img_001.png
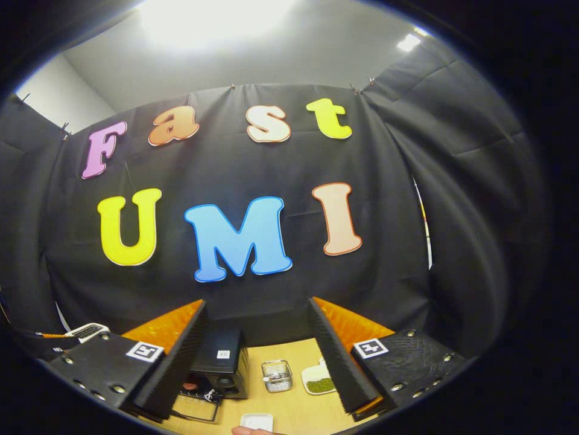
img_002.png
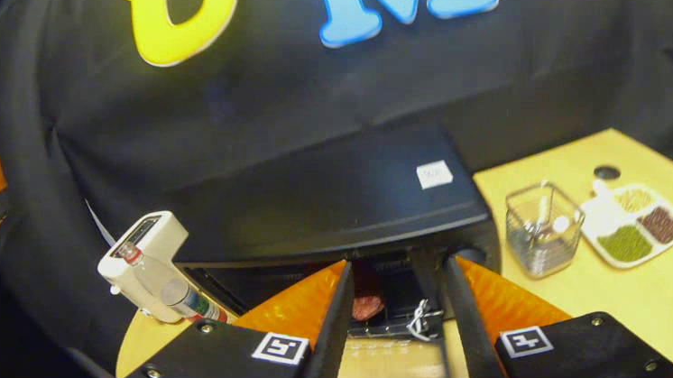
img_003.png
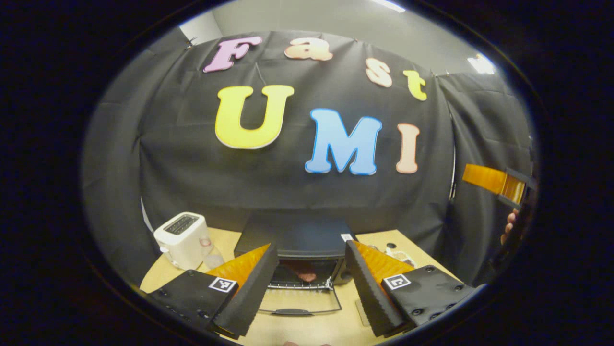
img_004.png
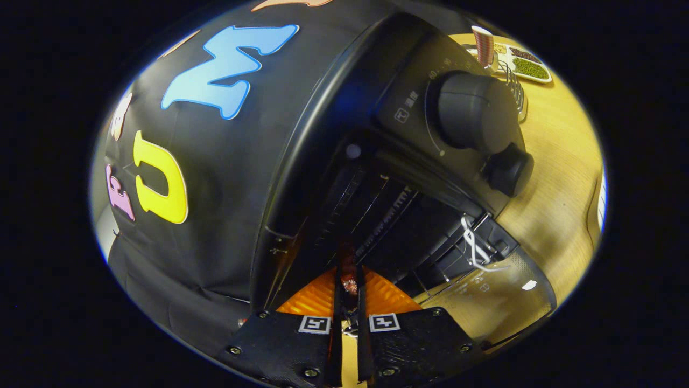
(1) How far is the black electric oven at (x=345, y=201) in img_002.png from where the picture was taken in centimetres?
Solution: It's roughly 28 cm from the lens.
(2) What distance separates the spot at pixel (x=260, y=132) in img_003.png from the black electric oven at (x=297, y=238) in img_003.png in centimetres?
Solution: I'd say 48 cm.
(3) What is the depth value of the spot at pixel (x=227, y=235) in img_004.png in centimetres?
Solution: That's 43 cm.
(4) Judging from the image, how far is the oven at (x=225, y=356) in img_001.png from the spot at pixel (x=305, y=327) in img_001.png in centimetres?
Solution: Straight line: 38 cm.
